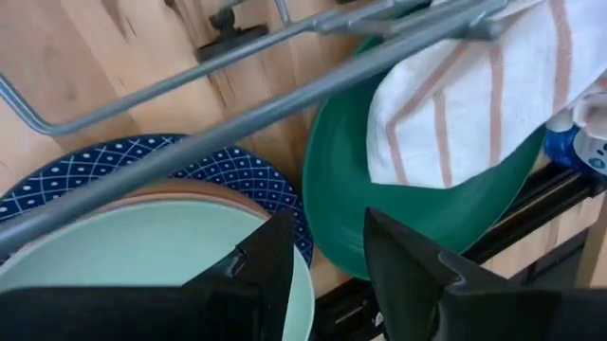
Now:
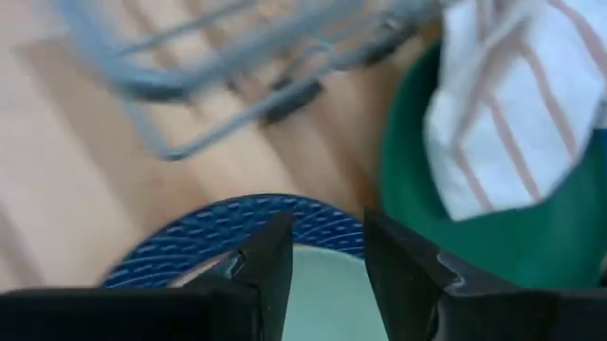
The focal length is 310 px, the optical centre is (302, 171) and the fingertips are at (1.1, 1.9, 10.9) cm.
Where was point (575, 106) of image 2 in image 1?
[514, 124]
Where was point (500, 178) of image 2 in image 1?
[423, 162]
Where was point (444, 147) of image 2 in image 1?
[380, 123]
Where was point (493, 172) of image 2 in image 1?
[418, 157]
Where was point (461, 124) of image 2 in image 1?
[404, 107]
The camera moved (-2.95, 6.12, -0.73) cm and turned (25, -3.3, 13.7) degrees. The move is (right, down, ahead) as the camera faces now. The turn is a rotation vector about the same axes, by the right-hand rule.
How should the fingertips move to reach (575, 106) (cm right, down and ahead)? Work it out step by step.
In image 1: (514, 124)
Lens distortion: small
With the camera's turn undone = (514, 124) rotated by (-25, 3.3, -13.7) degrees = (538, 207)
Shift in y = 207 - 106 = 101 px
Pixels from centre = 207 - 171 = 36 px
Depth = (focal length * move down - pixels from centre * move ahead) / shift = (310 * 6.12 - 36 * (-0.73)) / 101 = (1897.2 - (-26.28)) / 101 = 1923.48 / 101 = 19.0 cm
Right of the camera ~ 17.0 cm
Down from the camera ~ -4.1 cm
Offset = (right, down, depth) - fingertips = (17.0, -4.1, 19.0) - (1.1, 1.9, 10.9) = (15.9, -6.0, 8.1) cm
Would the fingertips close on that exact spot? no
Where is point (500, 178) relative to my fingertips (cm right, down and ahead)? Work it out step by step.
In image 1: (423, 162)
Lens distortion: small
With the camera's turn undone = (423, 162) rotated by (-25, 3.3, -13.7) degrees = (464, 270)
Shift in y = 270 - 178 = 92 px
Pixels from centre = 270 - 171 = 99 px
Depth = (focal length * move down - pixels from centre * move ahead) / shift = (310 * 6.12 - 99 * (-0.73)) / 92 = (1897.2 - (-72.27)) / 92 = 1969.47 / 92 = 21.4 cm
Right of the camera = (x - centre x) * depth / focal length = (500 - 302) * 21.4 / 310 = 13.7 cm
Down from the camera = (y - centre y) * depth / focal length = (178 - 171) * 21.4 / 310 = 0.5 cm
Offset = (right, down, depth) - fingertips = (13.7, 0.5, 21.4) - (1.1, 1.9, 10.9) = (12.6, -1.4, 10.5) cm
Would the fingertips close on that exact spot? no
